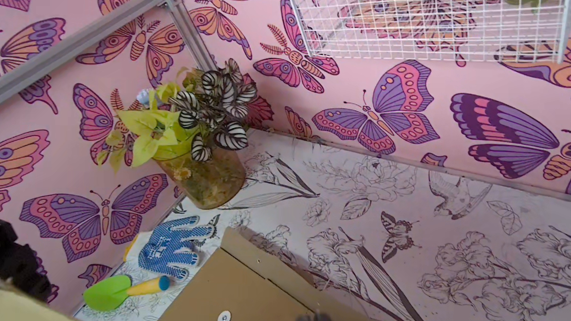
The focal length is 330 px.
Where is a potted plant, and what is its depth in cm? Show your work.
Pixel: (189, 126)
Edges: (132, 161), (248, 124)
Size in pixels = √((248 - 132)² + (161 - 124)²) = 122 px
Physical size ≈ 21.5 cm
Distance from the camera = focal length × physical size / size in pixels = 330 × 21.5 / 122 = 58.2 cm
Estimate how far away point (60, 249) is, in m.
0.711
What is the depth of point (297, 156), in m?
0.810
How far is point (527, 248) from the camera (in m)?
0.494
